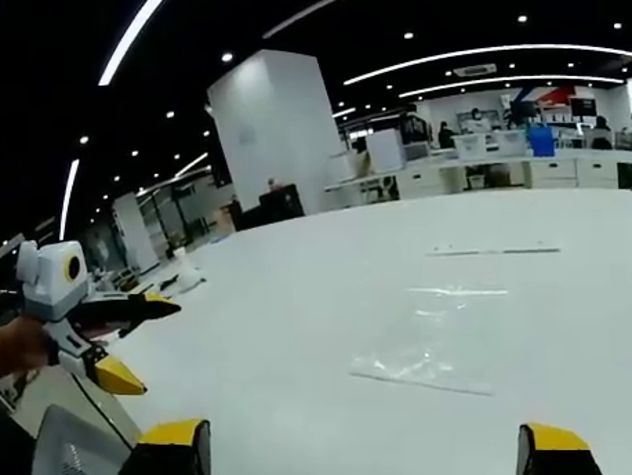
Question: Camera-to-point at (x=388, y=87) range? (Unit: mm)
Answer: 5633

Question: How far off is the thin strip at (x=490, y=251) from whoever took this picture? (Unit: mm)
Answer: 508

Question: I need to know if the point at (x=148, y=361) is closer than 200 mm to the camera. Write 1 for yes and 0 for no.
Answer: 0

